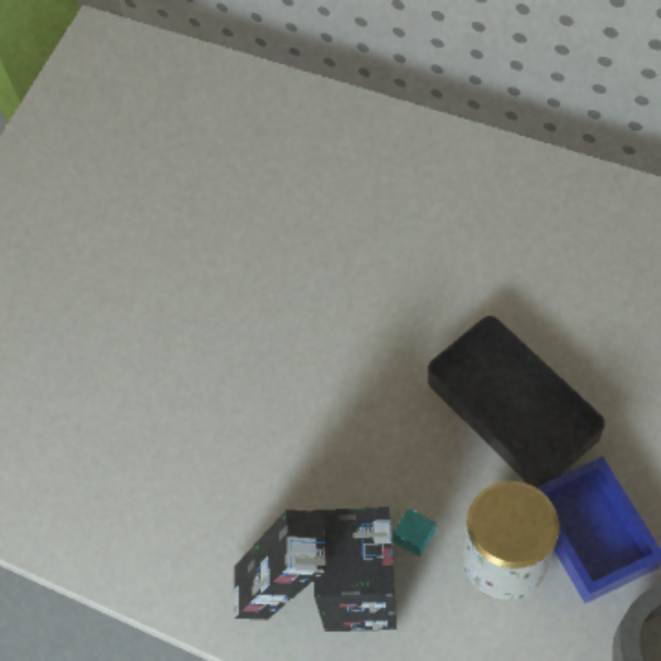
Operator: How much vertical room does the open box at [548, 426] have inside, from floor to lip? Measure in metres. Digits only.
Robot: 0.028
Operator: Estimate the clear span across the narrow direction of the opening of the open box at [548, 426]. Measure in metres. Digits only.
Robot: 0.081
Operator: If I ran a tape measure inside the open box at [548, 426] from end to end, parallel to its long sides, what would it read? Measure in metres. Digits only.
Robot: 0.148
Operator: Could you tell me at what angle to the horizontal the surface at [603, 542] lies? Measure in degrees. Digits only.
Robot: 0
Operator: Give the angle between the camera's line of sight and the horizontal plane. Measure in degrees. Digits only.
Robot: 64
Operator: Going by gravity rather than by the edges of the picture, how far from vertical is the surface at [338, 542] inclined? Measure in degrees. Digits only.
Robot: 90
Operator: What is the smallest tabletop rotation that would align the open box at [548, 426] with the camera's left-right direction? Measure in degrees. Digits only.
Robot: 49
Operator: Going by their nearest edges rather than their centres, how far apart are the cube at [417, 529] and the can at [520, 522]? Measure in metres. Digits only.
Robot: 0.029
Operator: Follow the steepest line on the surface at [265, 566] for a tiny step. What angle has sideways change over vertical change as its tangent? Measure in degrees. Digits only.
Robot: 22
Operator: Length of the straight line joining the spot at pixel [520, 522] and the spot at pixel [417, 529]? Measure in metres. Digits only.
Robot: 0.118
